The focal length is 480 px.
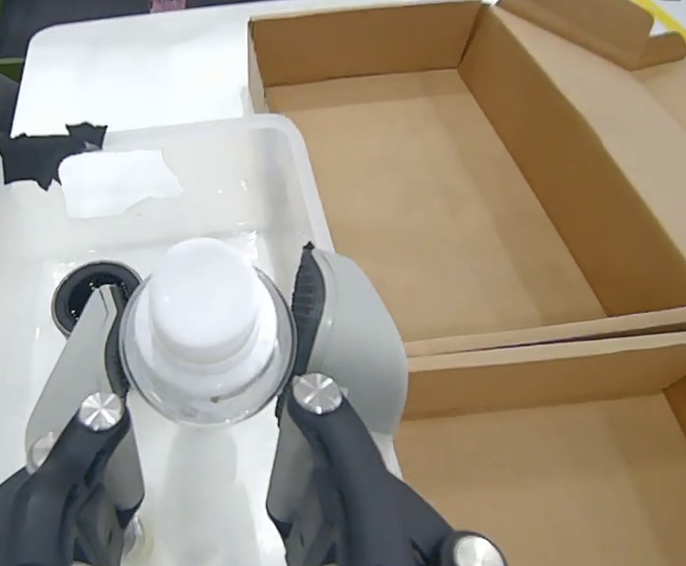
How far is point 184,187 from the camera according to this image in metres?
0.291

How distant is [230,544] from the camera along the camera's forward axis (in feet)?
0.803

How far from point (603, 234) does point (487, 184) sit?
0.308ft

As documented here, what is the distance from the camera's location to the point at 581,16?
48.9cm

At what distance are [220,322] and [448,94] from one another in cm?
44.5

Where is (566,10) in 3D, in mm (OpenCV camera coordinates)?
(202, -250, 478)

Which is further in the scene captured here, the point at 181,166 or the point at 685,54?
the point at 685,54

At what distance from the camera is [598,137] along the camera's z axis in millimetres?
361

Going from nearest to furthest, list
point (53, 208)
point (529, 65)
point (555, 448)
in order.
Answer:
1. point (53, 208)
2. point (555, 448)
3. point (529, 65)

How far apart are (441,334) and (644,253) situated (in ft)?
0.432

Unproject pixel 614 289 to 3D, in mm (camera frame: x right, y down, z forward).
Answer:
(176, 4, 354)

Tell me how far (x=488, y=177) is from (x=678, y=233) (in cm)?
14.0

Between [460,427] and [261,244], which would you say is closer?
[460,427]

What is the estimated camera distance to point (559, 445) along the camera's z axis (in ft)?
1.004

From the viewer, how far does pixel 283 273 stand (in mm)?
324

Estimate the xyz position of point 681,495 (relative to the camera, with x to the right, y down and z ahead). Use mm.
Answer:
(191, 120, 302)

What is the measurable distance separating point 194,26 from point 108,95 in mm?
142

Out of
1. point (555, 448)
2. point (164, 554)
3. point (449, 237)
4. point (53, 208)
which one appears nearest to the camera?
point (164, 554)

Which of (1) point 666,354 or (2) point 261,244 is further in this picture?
(2) point 261,244

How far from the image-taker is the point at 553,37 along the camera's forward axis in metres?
0.474

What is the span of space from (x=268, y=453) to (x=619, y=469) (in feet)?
0.669

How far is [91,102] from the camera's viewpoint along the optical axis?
41.6cm

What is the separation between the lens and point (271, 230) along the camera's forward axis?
337mm
